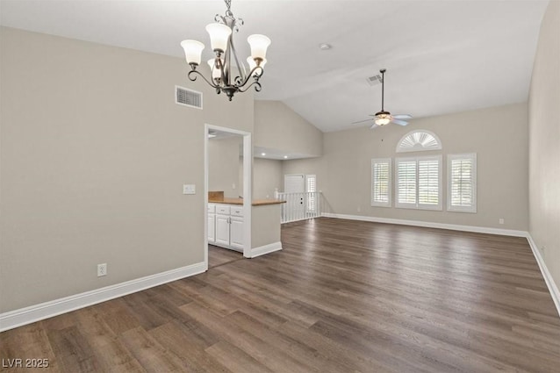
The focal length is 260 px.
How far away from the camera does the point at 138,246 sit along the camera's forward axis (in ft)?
10.5

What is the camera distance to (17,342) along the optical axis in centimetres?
214

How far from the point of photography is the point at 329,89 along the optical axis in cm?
677

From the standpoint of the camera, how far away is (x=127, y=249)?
10.2ft

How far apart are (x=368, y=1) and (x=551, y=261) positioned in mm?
3665

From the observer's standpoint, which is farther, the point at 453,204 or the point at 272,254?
the point at 453,204

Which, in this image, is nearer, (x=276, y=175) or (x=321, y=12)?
(x=321, y=12)

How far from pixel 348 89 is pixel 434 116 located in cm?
292

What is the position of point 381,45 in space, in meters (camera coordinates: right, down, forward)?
(1.48, -2.07, 3.80)

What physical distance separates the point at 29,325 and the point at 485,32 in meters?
6.44

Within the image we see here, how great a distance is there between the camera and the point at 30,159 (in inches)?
97.6

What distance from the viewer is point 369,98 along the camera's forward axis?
272 inches

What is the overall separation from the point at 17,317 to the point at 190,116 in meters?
2.79

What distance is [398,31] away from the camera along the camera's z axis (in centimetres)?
339

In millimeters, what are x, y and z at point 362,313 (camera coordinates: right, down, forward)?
(819, 1272, 2594)

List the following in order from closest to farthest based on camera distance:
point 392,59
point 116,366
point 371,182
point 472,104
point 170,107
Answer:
point 116,366, point 170,107, point 392,59, point 472,104, point 371,182

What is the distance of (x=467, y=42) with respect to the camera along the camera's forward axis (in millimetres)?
4024

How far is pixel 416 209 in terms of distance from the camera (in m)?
7.81

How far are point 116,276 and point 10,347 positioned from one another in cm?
101

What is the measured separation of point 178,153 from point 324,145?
7279mm

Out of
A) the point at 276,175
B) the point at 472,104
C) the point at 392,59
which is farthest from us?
the point at 276,175

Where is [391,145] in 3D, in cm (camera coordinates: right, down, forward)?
(356, -132, 832)

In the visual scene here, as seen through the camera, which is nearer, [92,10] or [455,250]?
[92,10]
